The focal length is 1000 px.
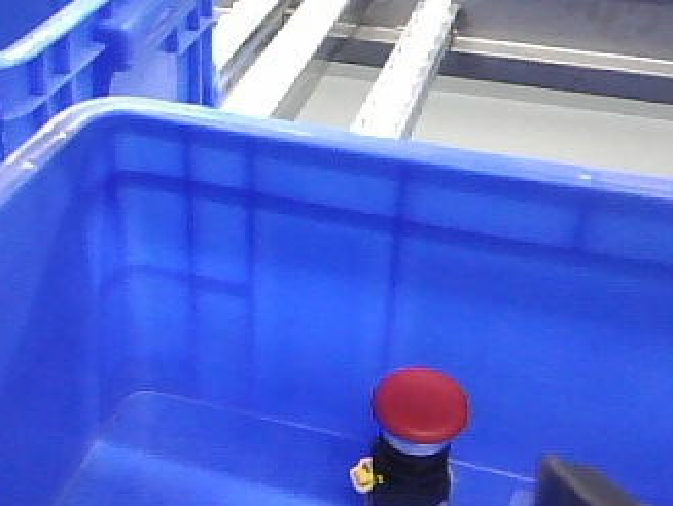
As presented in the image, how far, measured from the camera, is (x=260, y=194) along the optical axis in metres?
0.414

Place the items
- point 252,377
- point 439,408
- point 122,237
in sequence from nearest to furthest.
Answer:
point 439,408 → point 122,237 → point 252,377

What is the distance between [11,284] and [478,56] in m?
0.690

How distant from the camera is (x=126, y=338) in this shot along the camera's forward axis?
0.470 m

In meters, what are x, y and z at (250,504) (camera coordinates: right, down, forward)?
(-0.038, 0.111, 0.441)

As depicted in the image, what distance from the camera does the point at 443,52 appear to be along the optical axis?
0.936 meters

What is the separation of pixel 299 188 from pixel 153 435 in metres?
0.148

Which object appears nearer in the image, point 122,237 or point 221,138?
point 221,138

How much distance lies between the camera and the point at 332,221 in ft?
1.351

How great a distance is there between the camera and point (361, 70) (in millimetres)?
935

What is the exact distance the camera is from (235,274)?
0.441m

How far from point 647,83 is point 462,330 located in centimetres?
60.2

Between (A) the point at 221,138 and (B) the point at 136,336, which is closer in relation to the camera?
(A) the point at 221,138

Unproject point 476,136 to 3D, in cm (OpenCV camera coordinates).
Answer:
(11.8, -9.8, 87.0)

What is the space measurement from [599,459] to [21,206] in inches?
10.40

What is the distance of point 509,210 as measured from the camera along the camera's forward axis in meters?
0.388

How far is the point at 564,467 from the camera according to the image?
0.114 meters

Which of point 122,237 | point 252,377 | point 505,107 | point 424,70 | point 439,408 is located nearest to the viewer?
point 439,408

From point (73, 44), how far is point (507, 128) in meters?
0.486

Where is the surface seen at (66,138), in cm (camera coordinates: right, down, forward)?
(-10.6, -4.5, 39.2)

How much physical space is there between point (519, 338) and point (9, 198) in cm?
21.0

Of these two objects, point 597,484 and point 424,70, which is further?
point 424,70

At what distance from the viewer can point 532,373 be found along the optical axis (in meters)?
0.428
